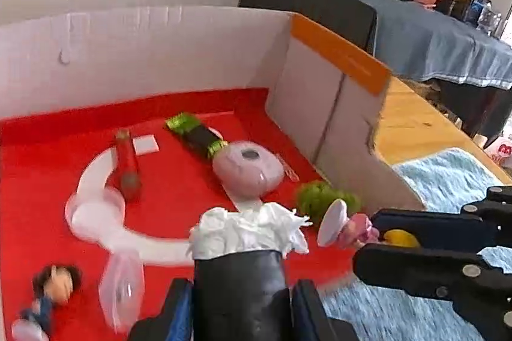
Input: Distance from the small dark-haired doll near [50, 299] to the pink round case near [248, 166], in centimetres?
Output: 15.8 centimetres.
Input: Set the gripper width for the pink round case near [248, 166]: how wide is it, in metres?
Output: 0.045 metres.
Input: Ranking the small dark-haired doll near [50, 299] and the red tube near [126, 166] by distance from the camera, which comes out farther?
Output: The red tube.
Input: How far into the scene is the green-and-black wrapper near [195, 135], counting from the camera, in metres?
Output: 0.299 metres.
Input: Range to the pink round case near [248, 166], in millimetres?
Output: 261 millimetres.
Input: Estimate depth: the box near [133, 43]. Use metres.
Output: 0.263 metres.
